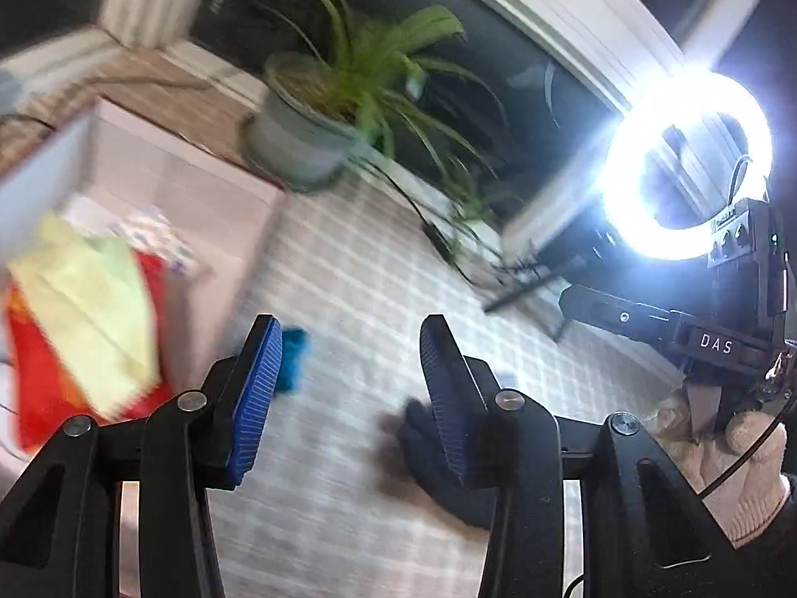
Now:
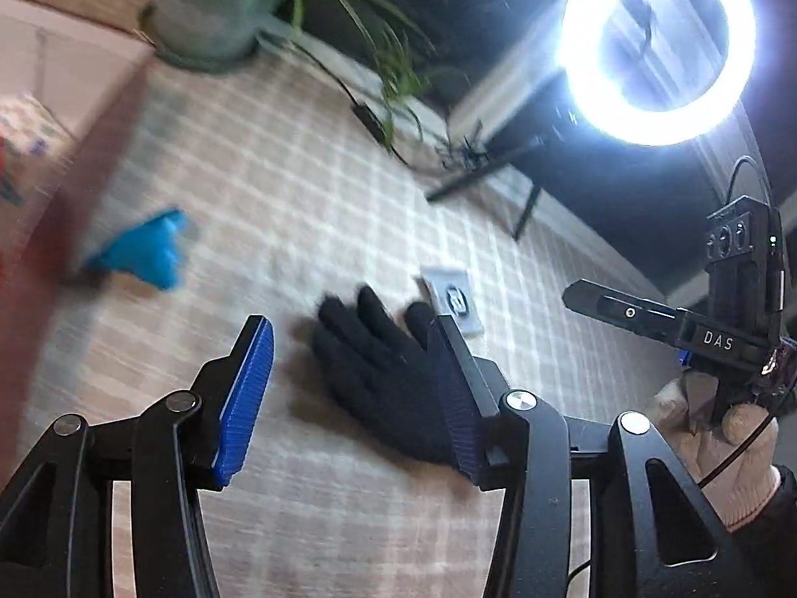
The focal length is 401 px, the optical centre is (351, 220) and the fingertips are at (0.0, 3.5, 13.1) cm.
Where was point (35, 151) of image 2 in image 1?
[176, 271]
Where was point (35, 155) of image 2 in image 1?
[176, 275]
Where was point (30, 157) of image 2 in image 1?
[172, 276]
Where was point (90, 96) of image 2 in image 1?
[227, 228]
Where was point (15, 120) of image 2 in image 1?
[152, 239]
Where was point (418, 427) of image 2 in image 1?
[474, 500]
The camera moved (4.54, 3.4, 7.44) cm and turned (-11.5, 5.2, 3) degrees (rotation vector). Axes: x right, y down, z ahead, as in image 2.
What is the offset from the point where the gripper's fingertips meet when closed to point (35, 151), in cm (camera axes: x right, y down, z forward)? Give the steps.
In image 1: (176, 271)
Lens distortion: too large to triangulate
Depth ≈ 19.5 cm
Right of the camera ≈ -20.3 cm
Down from the camera ≈ -4.4 cm
Offset = (right, down, depth) - fingertips = (-20.3, -4.4, 19.5) - (0.0, 3.5, 13.1) = (-20.3, -7.9, 6.4) cm
Between the fingers? no
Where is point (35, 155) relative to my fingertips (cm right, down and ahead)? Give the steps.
In image 1: (176, 275)
Lens distortion: too large to triangulate
Depth ≈ 19.4 cm
Right of the camera ≈ -20.1 cm
Down from the camera ≈ -4.1 cm
Offset = (right, down, depth) - fingertips = (-20.1, -4.1, 19.4) - (0.0, 3.5, 13.1) = (-20.1, -7.6, 6.3) cm
Between the fingers? no
